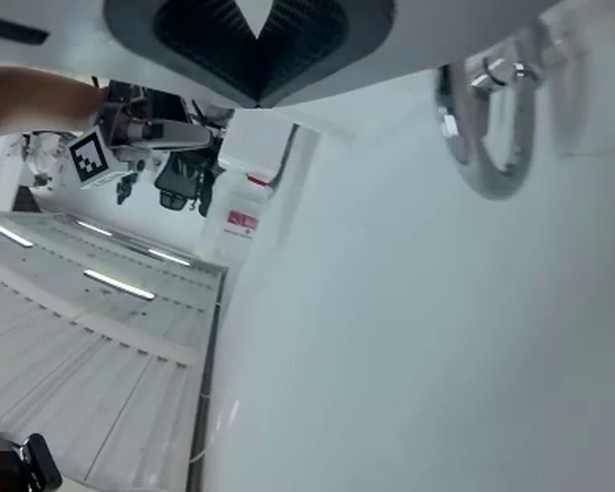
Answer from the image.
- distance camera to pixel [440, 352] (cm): 28.8
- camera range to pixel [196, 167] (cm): 231.0
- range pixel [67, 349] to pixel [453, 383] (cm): 303.1
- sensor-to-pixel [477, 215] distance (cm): 29.2
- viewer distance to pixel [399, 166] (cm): 48.2
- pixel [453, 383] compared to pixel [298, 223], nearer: pixel [453, 383]
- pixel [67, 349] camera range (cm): 158.9
